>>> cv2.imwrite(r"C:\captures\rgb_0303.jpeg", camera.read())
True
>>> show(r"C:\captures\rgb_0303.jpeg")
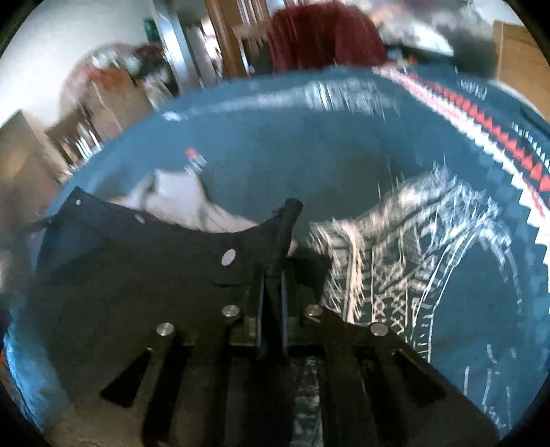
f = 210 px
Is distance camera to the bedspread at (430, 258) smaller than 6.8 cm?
no
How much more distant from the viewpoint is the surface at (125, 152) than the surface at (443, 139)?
The surface at (125, 152) is farther by 32 cm.
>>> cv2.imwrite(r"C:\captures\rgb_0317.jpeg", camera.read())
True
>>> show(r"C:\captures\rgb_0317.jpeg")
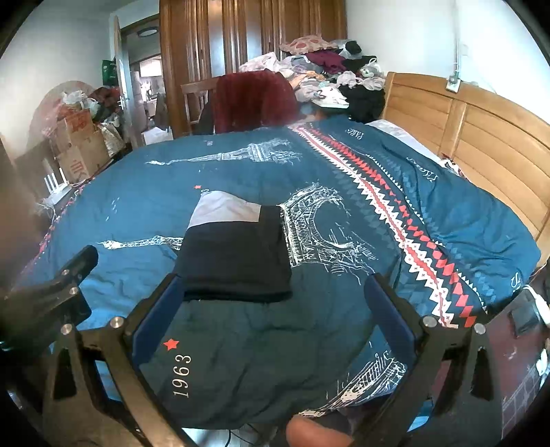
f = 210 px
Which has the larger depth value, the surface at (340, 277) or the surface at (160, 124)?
The surface at (160, 124) lies farther out.
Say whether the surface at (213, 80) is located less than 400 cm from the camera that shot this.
yes
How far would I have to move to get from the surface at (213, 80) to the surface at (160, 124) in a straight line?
Just about 296 cm.
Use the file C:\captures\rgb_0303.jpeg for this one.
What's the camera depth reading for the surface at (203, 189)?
The camera is 29 cm from the surface at (203, 189).
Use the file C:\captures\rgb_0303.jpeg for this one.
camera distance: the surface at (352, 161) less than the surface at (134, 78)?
yes
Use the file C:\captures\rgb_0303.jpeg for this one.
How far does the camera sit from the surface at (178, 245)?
Somewhere near 23 cm.
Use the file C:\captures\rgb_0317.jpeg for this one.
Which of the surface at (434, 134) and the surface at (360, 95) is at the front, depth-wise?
The surface at (434, 134), it seems.
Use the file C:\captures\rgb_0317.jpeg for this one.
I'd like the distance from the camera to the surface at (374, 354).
Roughly 28 cm.
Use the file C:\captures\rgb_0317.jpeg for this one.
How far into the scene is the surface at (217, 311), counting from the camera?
38 cm, roughly.
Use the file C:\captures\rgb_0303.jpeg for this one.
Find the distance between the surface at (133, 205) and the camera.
Roughly 30 cm from the viewpoint.
